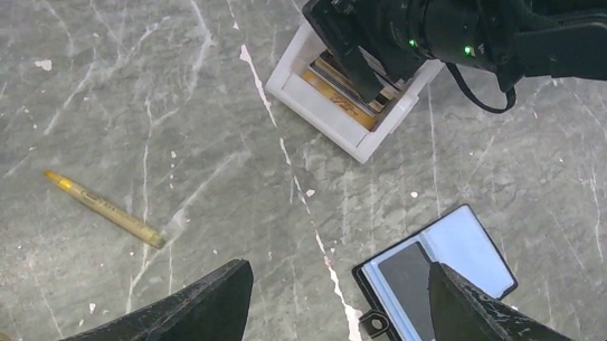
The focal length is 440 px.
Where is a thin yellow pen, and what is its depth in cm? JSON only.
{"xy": [83, 193], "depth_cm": 35.2}
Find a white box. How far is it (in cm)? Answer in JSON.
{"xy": [286, 84], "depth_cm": 41.2}
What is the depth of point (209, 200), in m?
0.39
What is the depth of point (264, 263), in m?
0.39
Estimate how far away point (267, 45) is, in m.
0.47
